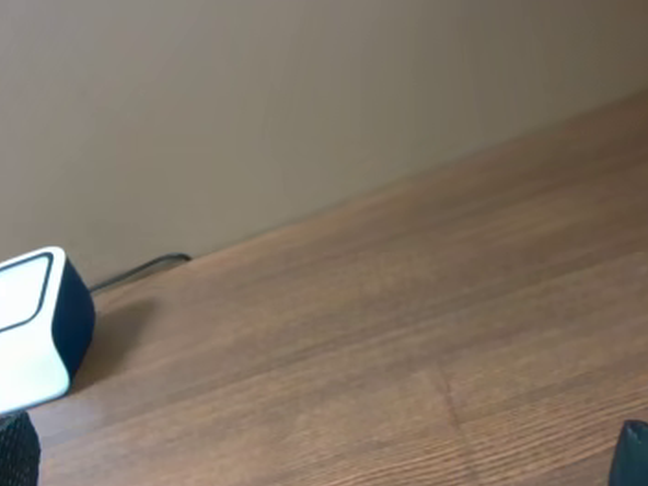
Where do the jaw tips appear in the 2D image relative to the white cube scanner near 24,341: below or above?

Below

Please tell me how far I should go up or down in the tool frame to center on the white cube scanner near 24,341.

Down by 204 millimeters

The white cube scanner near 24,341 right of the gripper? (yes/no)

No

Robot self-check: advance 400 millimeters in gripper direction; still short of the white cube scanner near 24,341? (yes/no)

No

